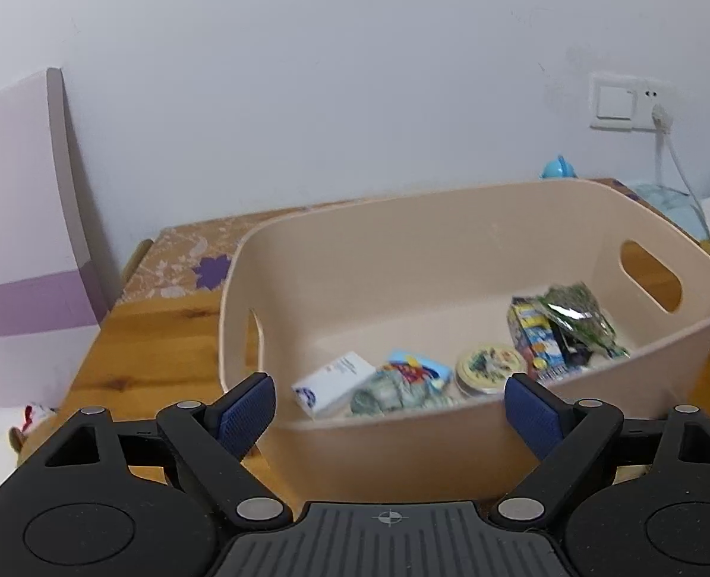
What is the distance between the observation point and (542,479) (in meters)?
0.067

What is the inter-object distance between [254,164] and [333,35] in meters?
0.207

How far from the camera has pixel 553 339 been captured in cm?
32.0

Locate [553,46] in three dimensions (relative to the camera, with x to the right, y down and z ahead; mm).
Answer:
(280, -350, 533)

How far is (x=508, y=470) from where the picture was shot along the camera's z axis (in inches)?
7.66

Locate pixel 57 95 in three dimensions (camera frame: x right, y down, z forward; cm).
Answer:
(-42.1, -26.4, 48.1)

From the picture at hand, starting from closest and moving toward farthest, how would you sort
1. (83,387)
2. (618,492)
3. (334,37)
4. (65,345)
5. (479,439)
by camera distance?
(618,492), (479,439), (83,387), (334,37), (65,345)

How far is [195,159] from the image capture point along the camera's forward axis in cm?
58.5

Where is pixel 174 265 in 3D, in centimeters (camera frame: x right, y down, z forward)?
(-22.3, -2.7, 52.6)

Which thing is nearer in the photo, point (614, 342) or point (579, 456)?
point (579, 456)

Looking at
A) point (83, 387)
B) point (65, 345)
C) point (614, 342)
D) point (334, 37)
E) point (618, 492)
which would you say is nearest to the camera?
point (618, 492)

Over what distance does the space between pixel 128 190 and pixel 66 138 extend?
12.8 cm

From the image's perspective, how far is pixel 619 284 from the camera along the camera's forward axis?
33.3cm

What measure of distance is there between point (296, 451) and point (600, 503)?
13.9 cm

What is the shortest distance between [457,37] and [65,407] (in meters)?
0.625

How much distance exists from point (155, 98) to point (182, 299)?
0.291 meters

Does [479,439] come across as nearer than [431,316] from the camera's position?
Yes

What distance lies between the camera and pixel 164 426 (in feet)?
0.288

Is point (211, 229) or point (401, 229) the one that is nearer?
point (401, 229)

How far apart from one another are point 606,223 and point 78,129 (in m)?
0.671

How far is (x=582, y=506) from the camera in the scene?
5.8 centimetres

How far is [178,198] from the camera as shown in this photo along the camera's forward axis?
0.611 metres

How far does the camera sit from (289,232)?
322mm
